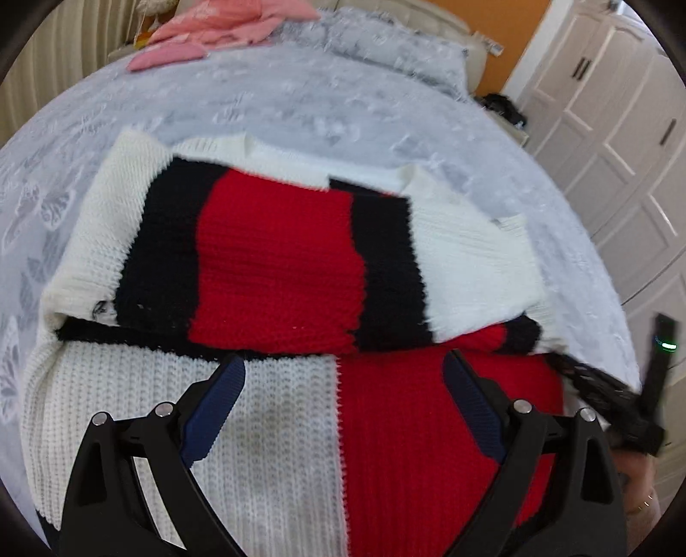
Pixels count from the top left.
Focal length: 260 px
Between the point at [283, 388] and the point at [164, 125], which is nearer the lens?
the point at [283, 388]
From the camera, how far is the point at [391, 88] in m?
0.602 metres
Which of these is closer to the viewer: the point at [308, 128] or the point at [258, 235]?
the point at [258, 235]
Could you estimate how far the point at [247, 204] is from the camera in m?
0.164 metres
